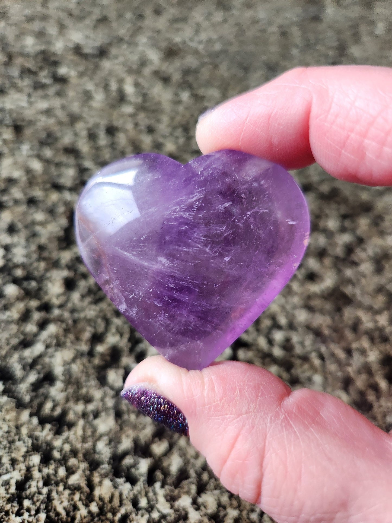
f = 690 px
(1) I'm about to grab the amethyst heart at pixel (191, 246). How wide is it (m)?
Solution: Roughly 0.043 metres.
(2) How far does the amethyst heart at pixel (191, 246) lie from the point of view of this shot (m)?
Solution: Roughly 0.129 metres.
